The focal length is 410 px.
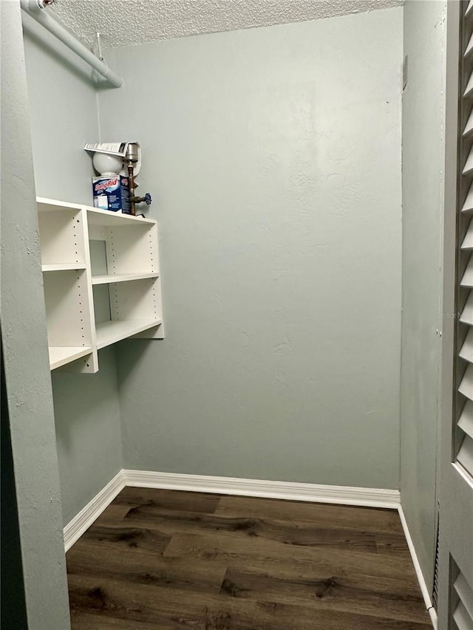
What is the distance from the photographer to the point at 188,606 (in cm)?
155

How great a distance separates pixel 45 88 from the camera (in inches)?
72.7

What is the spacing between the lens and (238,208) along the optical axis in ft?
7.12

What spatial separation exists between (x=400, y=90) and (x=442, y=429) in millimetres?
1801

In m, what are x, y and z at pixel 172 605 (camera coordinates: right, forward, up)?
(-0.24, 1.56, -1.09)

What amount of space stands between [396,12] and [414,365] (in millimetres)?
1641

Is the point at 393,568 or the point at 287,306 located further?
the point at 287,306

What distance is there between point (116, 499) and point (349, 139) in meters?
2.27

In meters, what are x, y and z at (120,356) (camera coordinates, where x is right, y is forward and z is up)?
(-0.68, 2.41, -0.24)

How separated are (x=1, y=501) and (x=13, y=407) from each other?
195 mm

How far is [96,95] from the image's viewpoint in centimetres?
225

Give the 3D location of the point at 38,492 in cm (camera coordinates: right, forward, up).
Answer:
(-44, 92, -39)

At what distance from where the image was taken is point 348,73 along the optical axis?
200 centimetres

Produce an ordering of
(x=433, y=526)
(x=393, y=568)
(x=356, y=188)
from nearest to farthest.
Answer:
1. (x=433, y=526)
2. (x=393, y=568)
3. (x=356, y=188)

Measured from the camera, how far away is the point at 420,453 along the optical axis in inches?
65.4

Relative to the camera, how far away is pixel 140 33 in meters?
2.09

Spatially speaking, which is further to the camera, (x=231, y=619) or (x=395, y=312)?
(x=395, y=312)

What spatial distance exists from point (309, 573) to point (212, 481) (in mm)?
785

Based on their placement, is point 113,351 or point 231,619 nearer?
point 231,619

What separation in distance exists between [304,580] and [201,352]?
3.83 ft

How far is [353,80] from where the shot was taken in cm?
200

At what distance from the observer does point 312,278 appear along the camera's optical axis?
84.0 inches

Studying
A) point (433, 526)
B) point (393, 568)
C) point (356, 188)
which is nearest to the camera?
point (433, 526)
